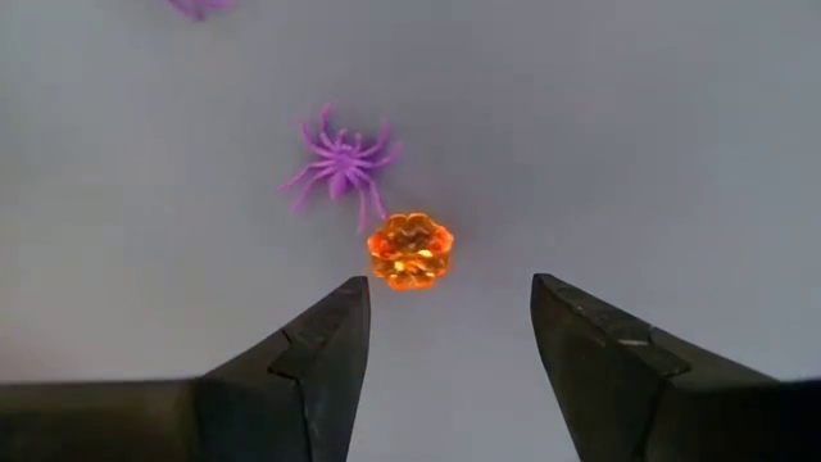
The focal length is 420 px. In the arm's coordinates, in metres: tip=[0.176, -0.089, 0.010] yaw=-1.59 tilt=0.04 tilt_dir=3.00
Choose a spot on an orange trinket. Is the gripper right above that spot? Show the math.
Orange trinket: at (411, 250)
Going straight down, the gripper lands at: (444, 277)
Error right in the picture ≈ -0.010 m
Error up in the picture ≈ 0.008 m
Picture right, in the arm's axes = (cos(yaw), sin(yaw)) = (cos(-1.59), sin(-1.59)) = (-0.019, -1.000)
Picture up, in the arm's axes = (-sin(yaw), cos(yaw)) = (1.000, -0.019)
Move = error right · picture right + error up · picture up = -0.010 · (-0.019, -1.000) + 0.008 · (1.000, -0.019) = (0.008, 0.010) m
Target = tip + move = (0.176, -0.089) + (0.008, 0.010) = (0.184, -0.079) m
Length of the move = √(0.008² + 0.010²) = 0.013 m
Lined up (within 0.02 m)? 0.013 < 0.02, so yes
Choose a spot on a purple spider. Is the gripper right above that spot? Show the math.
Purple spider: at (341, 163)
Going straight down, the gripper lands at: (444, 277)
Error right in the picture ≈ -0.029 m
Error up in the picture ≈ 0.031 m
Picture right, in the arm's axes = (cos(yaw), sin(yaw)) = (cos(-1.59), sin(-1.59)) = (-0.019, -1.000)
Picture up, in the arm's axes = (-sin(yaw), cos(yaw)) = (1.000, -0.019)
Move = error right · picture right + error up · picture up = -0.029 · (-0.019, -1.000) + 0.031 · (1.000, -0.019) = (0.032, 0.028) m
Target = tip + move = (0.176, -0.089) + (0.032, 0.028) = (0.208, -0.061) m
Length of the move = √(0.032² + 0.028²) = 0.043 m
Lined up (within 0.02 m)? 0.043 ≥ 0.02, so no
